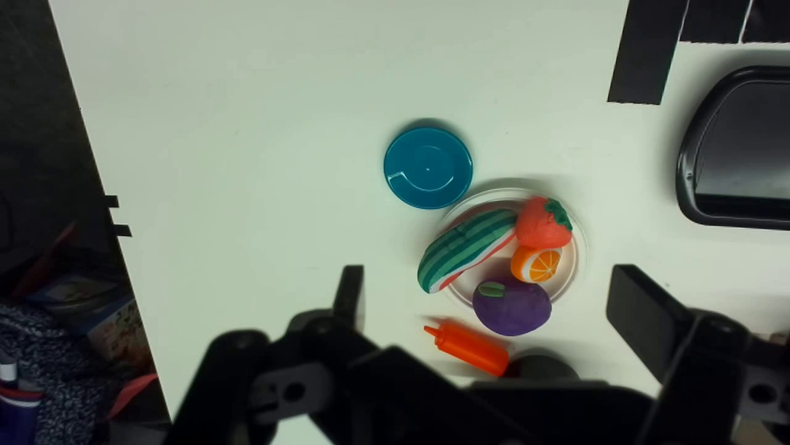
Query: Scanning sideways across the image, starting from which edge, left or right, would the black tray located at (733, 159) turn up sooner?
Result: right
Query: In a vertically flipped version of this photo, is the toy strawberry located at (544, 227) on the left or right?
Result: right
